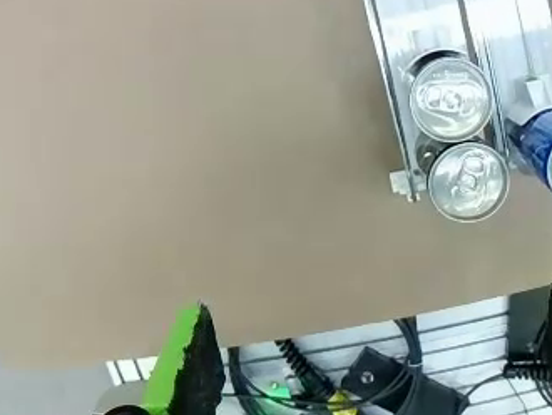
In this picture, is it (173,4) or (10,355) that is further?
(10,355)

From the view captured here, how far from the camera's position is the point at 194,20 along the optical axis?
0.486 meters

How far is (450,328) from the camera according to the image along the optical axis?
686mm

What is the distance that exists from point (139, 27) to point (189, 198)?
0.508ft

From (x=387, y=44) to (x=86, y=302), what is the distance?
0.378 m

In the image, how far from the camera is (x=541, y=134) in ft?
1.188

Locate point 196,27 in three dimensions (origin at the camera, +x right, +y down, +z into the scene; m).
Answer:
(-0.068, -0.148, 0.487)

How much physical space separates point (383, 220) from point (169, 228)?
191 millimetres

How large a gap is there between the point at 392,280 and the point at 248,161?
6.42 inches

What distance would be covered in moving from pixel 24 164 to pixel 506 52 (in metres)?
0.448

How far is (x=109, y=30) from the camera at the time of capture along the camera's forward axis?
50.0cm

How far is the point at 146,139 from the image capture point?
0.523m

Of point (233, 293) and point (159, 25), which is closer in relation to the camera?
point (159, 25)

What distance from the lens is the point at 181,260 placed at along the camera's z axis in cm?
55.1

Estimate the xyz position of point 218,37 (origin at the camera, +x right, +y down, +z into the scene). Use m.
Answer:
(-0.049, -0.139, 0.487)

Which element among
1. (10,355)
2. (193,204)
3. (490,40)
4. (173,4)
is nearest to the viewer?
(490,40)

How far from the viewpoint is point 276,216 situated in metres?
0.524

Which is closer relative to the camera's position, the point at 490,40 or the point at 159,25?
the point at 490,40

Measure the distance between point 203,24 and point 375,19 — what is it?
0.469 feet

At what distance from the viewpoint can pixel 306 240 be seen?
0.526 m

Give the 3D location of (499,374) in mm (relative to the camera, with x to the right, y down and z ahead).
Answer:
(269, 210, 691)

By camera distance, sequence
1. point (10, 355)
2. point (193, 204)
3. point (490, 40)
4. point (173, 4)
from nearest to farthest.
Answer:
1. point (490, 40)
2. point (173, 4)
3. point (193, 204)
4. point (10, 355)

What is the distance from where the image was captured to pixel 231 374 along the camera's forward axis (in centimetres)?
72.5
